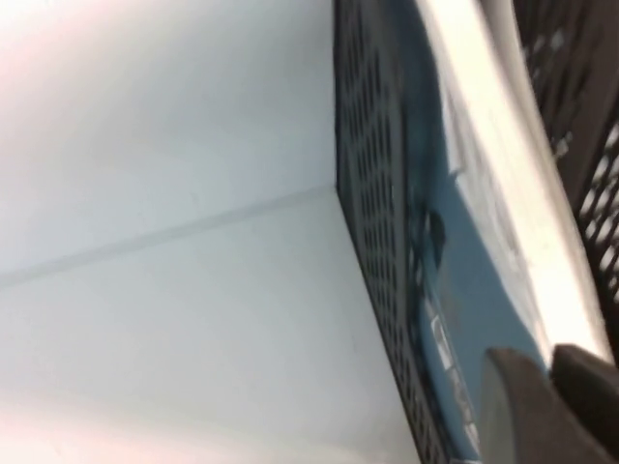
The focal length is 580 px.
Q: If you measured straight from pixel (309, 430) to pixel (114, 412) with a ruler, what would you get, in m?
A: 0.150 m.
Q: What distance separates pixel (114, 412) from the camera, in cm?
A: 45.4 cm.
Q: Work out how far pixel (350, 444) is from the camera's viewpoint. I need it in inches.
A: 17.4 in.
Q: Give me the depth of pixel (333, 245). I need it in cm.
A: 50.0 cm.
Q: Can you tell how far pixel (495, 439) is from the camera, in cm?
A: 9.6 cm.
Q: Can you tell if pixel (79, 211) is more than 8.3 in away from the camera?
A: Yes.
